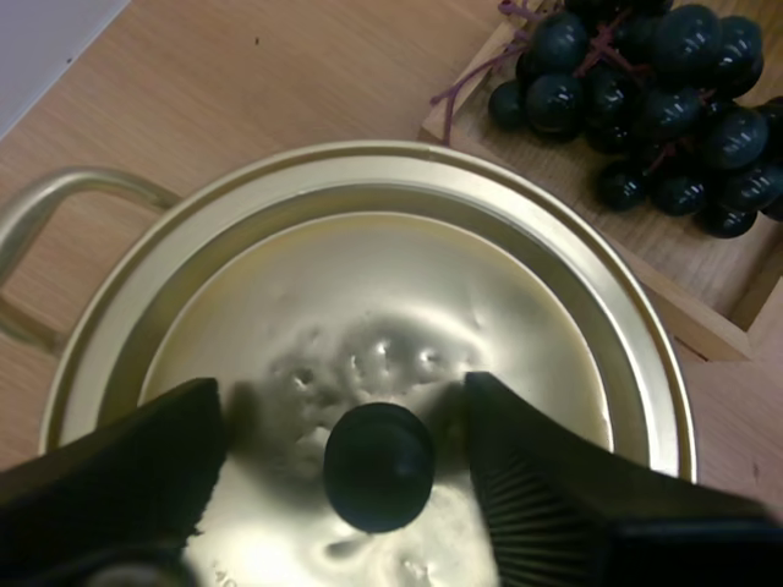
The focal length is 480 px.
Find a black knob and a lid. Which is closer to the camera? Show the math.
Black knob: at (378, 466), depth ~ 9.7 cm
Lid: at (404, 295), depth ~ 13.1 cm
Depths: 9.7 < 13.1
Closer: black knob
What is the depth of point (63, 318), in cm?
19.7
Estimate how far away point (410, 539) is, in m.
0.12
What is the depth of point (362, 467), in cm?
9.7
